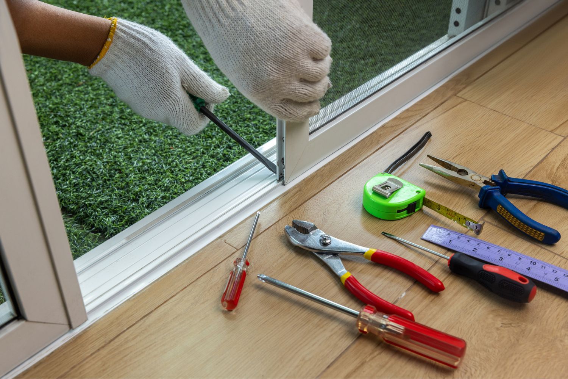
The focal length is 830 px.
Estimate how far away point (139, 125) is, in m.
1.020
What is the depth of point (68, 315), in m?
0.721
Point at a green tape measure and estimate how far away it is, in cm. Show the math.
Position in the image: (405, 201)
Opposite edges: (363, 188), (482, 224)
Apparent size = sqrt((482 - 363)**2 + (224 - 188)**2) = 124 px
Physical size ~ 12.3 cm
Depth = focal length * physical size / apparent size = 830 * 12.3 / 124 = 82.3 cm
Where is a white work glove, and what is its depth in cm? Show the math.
Position in the image: (156, 77)
Opposite edges: (107, 41), (208, 120)
Apparent size = sqrt((208 - 107)**2 + (120 - 41)**2) = 128 px
Physical size ~ 12.6 cm
Depth = focal length * physical size / apparent size = 830 * 12.6 / 128 = 81.7 cm
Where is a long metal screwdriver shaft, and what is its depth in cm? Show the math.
Position in the image: (308, 295)
Opposite edges: (256, 275), (358, 315)
Apparent size = sqrt((358 - 256)**2 + (315 - 275)**2) = 110 px
Physical size ~ 9.6 cm
Depth = focal length * physical size / apparent size = 830 * 9.6 / 110 = 72.4 cm
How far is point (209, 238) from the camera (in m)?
0.817
